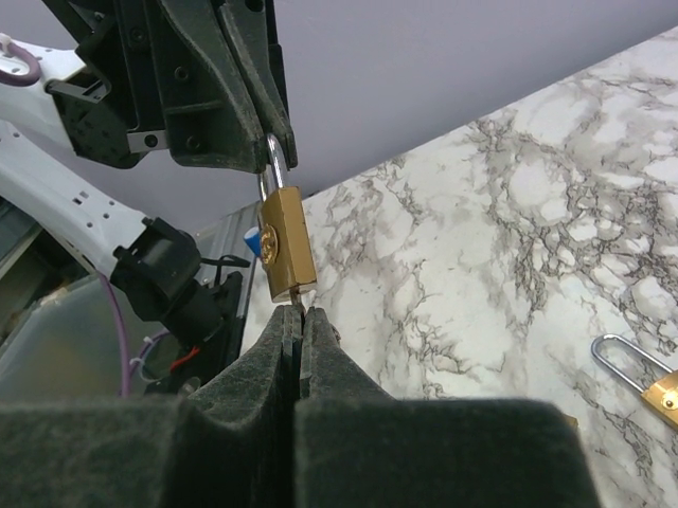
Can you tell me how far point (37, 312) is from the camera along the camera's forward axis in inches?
35.21

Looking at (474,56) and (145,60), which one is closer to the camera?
(145,60)

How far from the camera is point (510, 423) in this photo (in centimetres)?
3.3

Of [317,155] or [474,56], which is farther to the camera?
[317,155]

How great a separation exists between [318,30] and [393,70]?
120 mm

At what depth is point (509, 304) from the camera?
1.259ft

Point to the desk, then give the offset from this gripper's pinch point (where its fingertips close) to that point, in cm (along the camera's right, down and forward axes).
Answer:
[505,243], offset (16.7, -2.9, 28.9)

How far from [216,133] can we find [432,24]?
1.769 ft

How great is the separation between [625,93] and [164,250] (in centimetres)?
53.9

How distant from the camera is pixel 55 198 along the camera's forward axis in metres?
0.432

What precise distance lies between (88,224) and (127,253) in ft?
0.157

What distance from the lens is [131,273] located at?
1.484 feet

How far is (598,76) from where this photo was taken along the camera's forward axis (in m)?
0.581

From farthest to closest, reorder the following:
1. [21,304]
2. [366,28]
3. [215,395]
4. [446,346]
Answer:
[21,304], [366,28], [446,346], [215,395]

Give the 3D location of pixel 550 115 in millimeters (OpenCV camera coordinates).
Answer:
(255, -167, 563)

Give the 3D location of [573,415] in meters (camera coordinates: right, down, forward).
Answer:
(0.149, 0.103, 0.296)

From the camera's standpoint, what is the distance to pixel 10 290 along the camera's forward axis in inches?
95.36

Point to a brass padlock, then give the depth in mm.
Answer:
(285, 243), 143 mm

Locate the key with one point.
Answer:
(295, 302)

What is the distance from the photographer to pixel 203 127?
0.200m
